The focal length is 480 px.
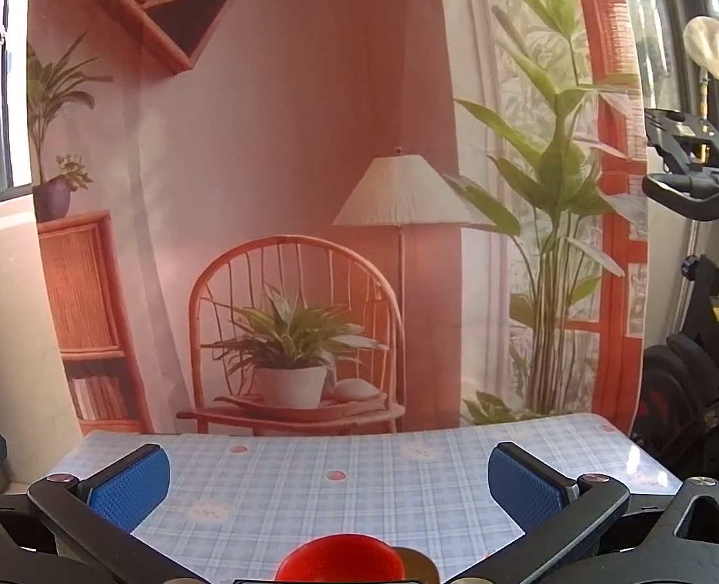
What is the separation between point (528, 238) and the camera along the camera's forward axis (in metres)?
0.852

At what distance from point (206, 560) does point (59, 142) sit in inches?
32.26

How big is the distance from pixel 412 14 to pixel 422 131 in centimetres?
21.6

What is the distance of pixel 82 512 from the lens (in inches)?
2.70

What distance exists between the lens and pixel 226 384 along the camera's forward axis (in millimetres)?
934

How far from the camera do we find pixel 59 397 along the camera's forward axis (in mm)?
1297

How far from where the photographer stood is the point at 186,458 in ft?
2.355

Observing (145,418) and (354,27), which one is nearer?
(354,27)

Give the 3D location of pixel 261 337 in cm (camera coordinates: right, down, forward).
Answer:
(-18.2, 8.4, 90.6)

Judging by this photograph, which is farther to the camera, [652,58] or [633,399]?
[652,58]

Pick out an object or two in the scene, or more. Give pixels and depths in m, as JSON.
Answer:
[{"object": "blue checked cloth", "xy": [352, 497], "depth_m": 0.612}, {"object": "exercise bike", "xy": [707, 346], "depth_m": 0.790}, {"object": "brown dish", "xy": [418, 564], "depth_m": 0.415}, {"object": "red bowl", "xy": [340, 558], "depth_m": 0.425}]

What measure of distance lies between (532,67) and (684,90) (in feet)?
2.654

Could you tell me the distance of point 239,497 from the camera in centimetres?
61.8

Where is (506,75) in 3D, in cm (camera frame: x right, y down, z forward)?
(26.1, -38.3, 78.3)

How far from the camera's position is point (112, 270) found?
34.50 inches

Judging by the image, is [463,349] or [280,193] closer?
[280,193]

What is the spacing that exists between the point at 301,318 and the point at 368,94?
16.47 inches

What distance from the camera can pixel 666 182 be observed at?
0.693 metres
